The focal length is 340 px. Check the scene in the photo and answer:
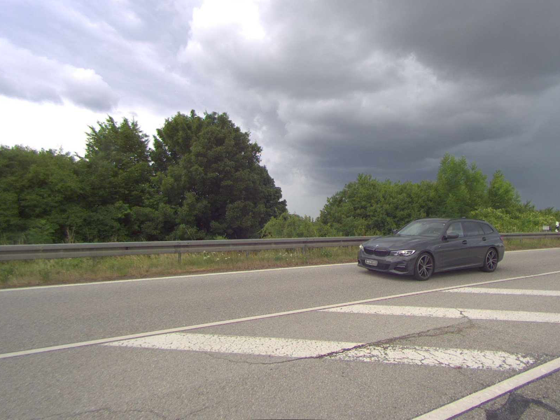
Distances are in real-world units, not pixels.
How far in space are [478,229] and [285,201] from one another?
33.9m

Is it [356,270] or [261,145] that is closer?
[356,270]

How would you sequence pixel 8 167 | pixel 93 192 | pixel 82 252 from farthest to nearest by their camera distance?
pixel 93 192 > pixel 8 167 > pixel 82 252

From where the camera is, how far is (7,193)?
49.5 ft

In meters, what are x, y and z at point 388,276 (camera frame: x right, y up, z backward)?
(2.58, -1.52, -8.08)

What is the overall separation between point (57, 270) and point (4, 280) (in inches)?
36.4

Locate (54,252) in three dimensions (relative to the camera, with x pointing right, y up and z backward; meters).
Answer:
(-4.95, -0.89, -7.71)

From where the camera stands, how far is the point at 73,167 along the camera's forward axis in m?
18.0

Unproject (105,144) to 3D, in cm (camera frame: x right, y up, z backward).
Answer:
(-1071, 385, -2149)

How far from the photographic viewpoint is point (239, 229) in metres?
21.9

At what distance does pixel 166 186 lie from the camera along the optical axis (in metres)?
19.2

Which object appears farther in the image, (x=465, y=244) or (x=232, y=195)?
(x=232, y=195)

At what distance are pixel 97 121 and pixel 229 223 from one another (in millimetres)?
10881

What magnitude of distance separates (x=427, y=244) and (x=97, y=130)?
806 inches

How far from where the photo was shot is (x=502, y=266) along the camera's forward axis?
9.91 m

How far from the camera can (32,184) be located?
54.9 ft

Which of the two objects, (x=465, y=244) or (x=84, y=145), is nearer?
(x=465, y=244)

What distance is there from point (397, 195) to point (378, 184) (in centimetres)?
260

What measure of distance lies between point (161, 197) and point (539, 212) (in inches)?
1012

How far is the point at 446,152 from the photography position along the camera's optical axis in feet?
69.0

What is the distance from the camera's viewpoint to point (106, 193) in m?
19.4

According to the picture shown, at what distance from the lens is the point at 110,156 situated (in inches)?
834

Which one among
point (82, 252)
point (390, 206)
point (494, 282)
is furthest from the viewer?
point (390, 206)
